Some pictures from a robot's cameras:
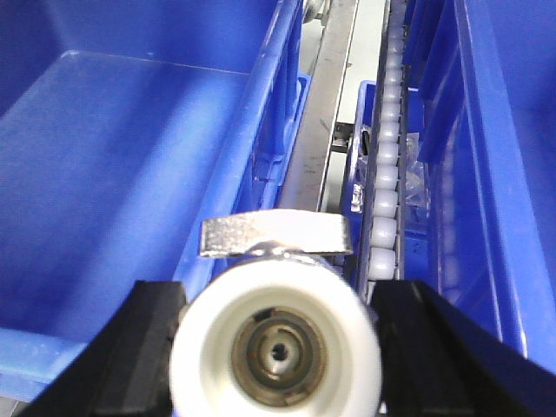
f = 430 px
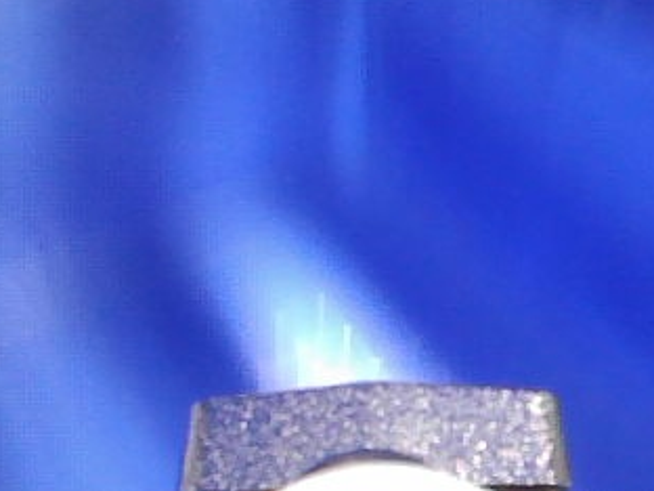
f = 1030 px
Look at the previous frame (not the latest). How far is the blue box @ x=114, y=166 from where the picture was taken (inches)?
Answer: 18.1
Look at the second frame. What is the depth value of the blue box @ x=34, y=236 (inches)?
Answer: 17.1
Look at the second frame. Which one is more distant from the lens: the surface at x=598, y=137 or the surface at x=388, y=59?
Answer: surface at x=388, y=59
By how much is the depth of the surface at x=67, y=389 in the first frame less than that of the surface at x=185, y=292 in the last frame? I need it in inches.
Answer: 14.6
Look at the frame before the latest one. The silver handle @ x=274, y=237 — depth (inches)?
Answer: 4.8
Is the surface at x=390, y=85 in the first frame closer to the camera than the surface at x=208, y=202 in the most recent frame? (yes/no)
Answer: No
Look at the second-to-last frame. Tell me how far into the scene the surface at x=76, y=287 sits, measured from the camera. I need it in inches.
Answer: 15.4
